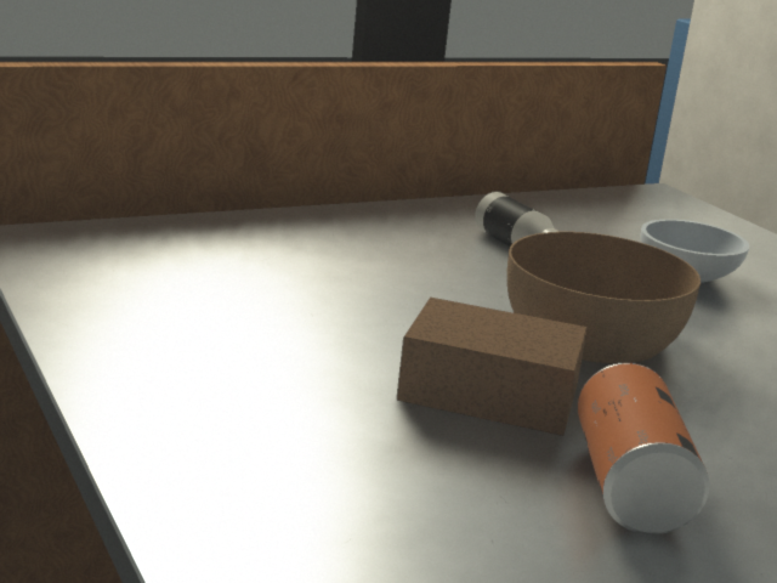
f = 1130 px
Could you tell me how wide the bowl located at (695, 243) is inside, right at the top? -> 3.9 in.
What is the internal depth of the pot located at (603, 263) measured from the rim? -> 2.3 in.
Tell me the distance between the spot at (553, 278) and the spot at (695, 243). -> 9.1 in.
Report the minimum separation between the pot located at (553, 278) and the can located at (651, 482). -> 4.6 in.
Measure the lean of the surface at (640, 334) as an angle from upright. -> 12°.
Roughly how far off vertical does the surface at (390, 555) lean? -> 90°.
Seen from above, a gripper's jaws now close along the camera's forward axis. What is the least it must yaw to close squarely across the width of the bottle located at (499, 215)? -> 59°.
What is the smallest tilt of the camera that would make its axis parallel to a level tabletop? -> 22°.
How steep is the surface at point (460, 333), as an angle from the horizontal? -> 0°.
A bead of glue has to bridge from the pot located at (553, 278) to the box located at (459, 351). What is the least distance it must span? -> 1.4 in.
